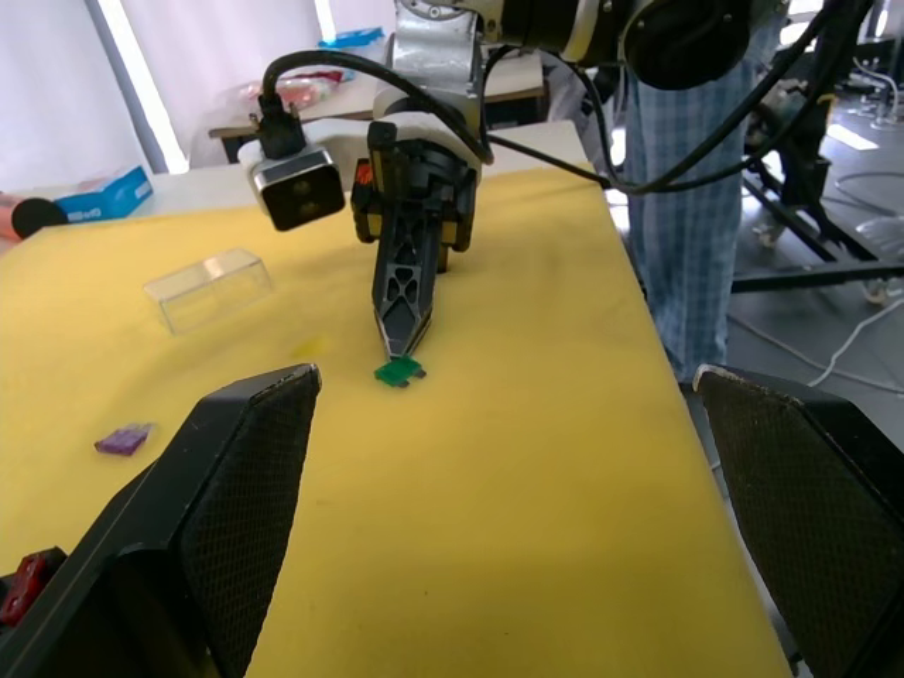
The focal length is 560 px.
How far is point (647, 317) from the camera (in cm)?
26.8
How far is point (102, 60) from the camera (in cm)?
104.1
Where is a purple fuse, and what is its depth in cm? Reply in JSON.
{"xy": [123, 441], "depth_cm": 24.2}
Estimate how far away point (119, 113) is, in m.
1.071
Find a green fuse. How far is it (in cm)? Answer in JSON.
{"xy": [400, 370], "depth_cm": 25.5}
